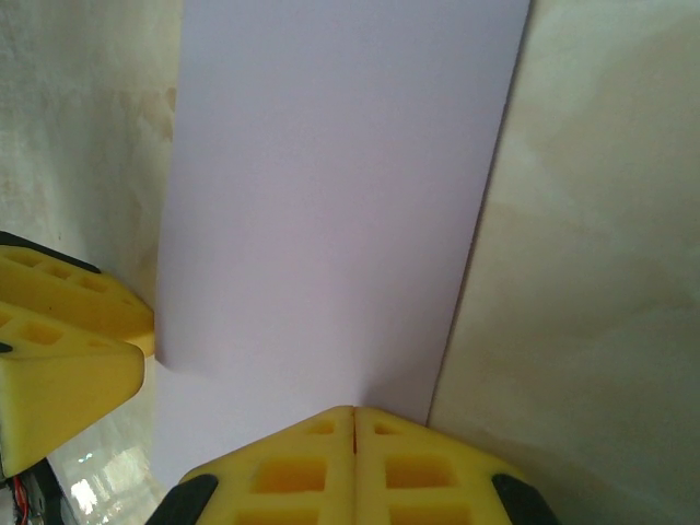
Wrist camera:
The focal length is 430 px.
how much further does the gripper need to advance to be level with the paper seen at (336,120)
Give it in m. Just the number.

0.023

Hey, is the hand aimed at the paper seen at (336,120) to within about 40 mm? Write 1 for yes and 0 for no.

0

